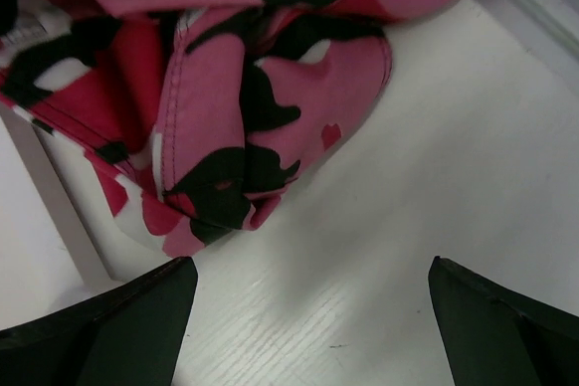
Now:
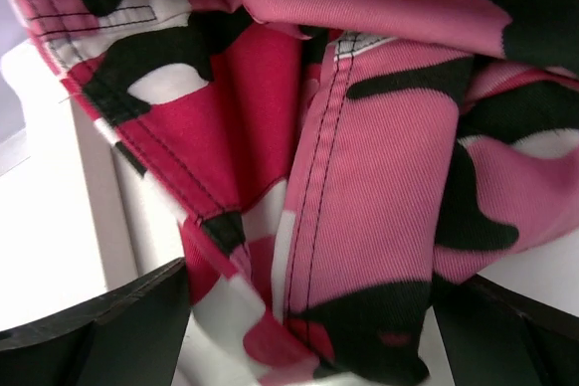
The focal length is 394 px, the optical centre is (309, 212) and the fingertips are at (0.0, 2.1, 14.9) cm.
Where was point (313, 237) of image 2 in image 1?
[172, 143]
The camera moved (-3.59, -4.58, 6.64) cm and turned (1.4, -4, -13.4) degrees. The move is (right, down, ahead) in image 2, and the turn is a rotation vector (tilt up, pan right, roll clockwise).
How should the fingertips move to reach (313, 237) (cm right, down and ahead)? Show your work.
Match in image 1: (172, 143)
Lens distortion: small
Corrected for the turn = (172, 143) rotated by (-1.4, 4, 13.4) degrees = (220, 128)
Shift in y = 128 − 237 = -109 px
Pixels from centre = 128 − 212 = -84 px
Depth = (focal length × move down − pixels from centre × move ahead) / shift = (394 × (-4.58) − (-84) × 6.64) / (-109) = (-1804.52 − (-557.76)) / (-109) = -1246.76 / (-109) = 11.4 cm
Right of the camera = (x − centre x) × depth / focal length = (313 − 309) × 11.4 / 394 = 0.1 cm
Down from the camera = (y − centre y) × depth / focal length = (237 − 212) × 11.4 / 394 = 0.7 cm
Offset = (right, down, depth) − fingertips = (0.1, 0.7, 11.4) − (0.0, 2.1, 14.9) = (0.1, -1.4, -3.5) cm
If I closed now, would that point be between the fingertips? no
